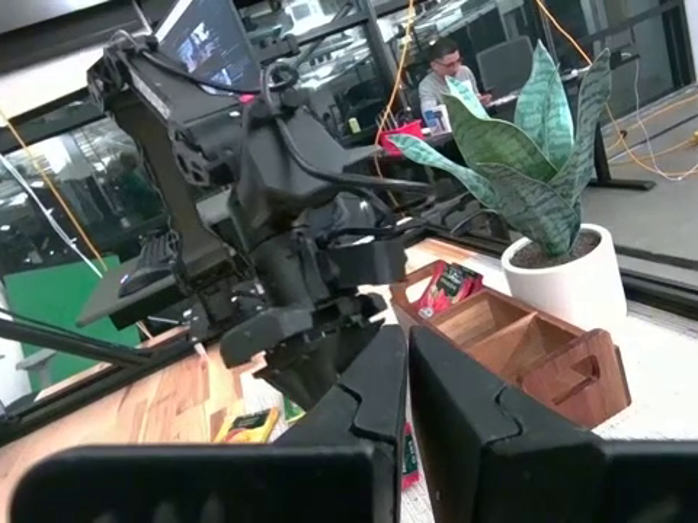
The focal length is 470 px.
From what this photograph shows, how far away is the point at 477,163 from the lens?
0.360m

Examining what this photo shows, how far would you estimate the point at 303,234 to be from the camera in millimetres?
347

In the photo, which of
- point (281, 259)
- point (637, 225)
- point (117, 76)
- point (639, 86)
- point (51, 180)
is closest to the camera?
point (281, 259)

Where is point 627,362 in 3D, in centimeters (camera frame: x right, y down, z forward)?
(21.3, 7.7, 34.7)

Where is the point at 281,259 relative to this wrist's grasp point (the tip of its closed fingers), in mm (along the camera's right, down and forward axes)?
(-64, -21, 233)

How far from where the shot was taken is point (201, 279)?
72.6cm

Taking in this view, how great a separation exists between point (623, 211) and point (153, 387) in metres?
2.882

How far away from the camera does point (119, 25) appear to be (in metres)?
3.463

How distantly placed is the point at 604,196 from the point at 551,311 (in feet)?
10.353

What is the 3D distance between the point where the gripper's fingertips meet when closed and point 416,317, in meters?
0.335

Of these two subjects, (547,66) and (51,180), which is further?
(51,180)

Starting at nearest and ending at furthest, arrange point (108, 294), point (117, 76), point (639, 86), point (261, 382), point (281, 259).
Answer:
point (281, 259) → point (117, 76) → point (261, 382) → point (108, 294) → point (639, 86)

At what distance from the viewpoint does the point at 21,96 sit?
132.81 inches

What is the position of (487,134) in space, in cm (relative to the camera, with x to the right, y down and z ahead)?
(10.5, -9.6, 35.1)

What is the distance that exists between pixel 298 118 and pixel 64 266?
3.770m

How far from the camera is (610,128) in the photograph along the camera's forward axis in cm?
388.8

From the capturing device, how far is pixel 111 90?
495 mm

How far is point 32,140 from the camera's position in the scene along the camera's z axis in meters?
3.357

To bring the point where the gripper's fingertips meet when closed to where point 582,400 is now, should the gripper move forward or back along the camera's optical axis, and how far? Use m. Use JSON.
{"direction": "forward", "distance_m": 0.185}

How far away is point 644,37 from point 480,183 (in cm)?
519.2

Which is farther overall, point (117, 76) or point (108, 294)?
point (108, 294)

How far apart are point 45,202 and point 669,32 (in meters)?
5.594

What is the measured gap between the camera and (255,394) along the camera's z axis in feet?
1.757

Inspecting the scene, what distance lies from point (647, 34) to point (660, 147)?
161.7cm

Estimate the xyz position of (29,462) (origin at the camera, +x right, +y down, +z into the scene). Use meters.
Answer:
(-0.403, 0.255, 0.603)

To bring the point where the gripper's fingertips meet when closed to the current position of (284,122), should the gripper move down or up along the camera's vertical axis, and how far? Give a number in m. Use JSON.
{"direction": "up", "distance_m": 0.108}

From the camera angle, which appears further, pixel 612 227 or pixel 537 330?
pixel 612 227
